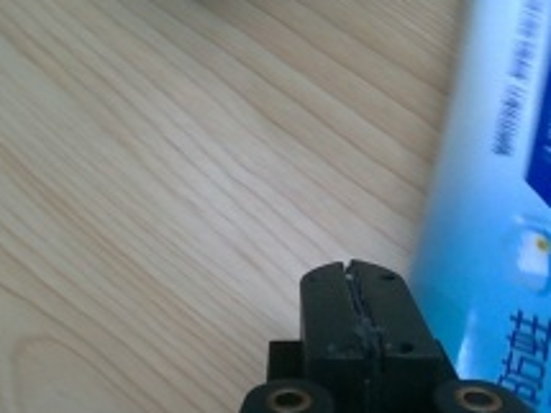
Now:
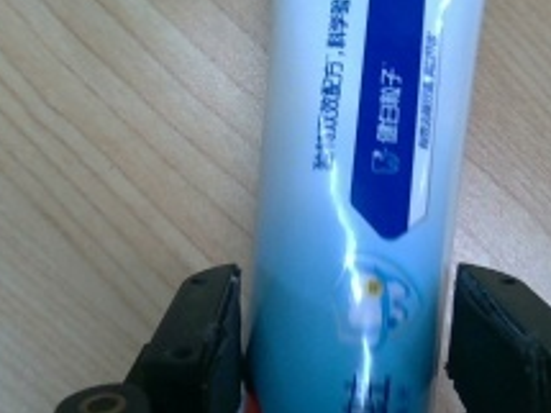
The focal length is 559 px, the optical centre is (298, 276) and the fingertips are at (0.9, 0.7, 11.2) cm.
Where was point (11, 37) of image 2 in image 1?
[215, 121]
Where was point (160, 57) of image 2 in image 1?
[337, 129]
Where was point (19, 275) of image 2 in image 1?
[214, 304]
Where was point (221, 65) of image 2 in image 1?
[392, 134]
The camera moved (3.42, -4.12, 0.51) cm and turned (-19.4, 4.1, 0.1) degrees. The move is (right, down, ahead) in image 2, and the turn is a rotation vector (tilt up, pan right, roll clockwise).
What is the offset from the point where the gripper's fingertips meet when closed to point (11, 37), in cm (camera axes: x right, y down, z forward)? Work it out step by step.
Same point in image 1: (215, 121)
Lens distortion: small
Corrected for the turn = (215, 121) rotated by (19.4, -4.1, -0.1) degrees = (154, -118)
Shift in y = -118 - 37 = -155 px
Pixels from centre = -118 - 276 = -394 px
Depth = (focal length * move down - pixels from centre * move ahead) / shift = (559 * (-4.12) - (-394) * 0.51) / (-155) = (-2303.08 - (-200.94)) / (-155) = -2102.14 / (-155) = 13.6 cm
Right of the camera = (x - centre x) * depth / focal length = (11 - 298) * 13.6 / 559 = -7.0 cm
Down from the camera = (y - centre y) * depth / focal length = (37 - 276) * 13.6 / 559 = -5.8 cm
Offset = (right, down, depth) - fingertips = (-7.0, -5.8, 13.6) - (0.9, 0.7, 11.2) = (-7.9, -6.5, 2.4) cm
Between the fingers? no
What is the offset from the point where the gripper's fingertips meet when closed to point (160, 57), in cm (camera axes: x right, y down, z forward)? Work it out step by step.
Same point in image 1: (337, 129)
Lens distortion: small
Corrected for the turn = (337, 129) rotated by (19.4, -4.1, -0.1) degrees = (299, -102)
Shift in y = -102 - 57 = -159 px
Pixels from centre = -102 - 276 = -378 px
Depth = (focal length * move down - pixels from centre * move ahead) / shift = (559 * (-4.12) - (-378) * 0.51) / (-159) = (-2303.08 - (-192.78)) / (-159) = -2110.3 / (-159) = 13.3 cm
Right of the camera = (x - centre x) * depth / focal length = (160 - 298) * 13.3 / 559 = -3.3 cm
Down from the camera = (y - centre y) * depth / focal length = (57 - 276) * 13.3 / 559 = -5.2 cm
Offset = (right, down, depth) - fingertips = (-3.3, -5.2, 13.3) - (0.9, 0.7, 11.2) = (-4.2, -5.9, 2.1) cm
Between the fingers? no
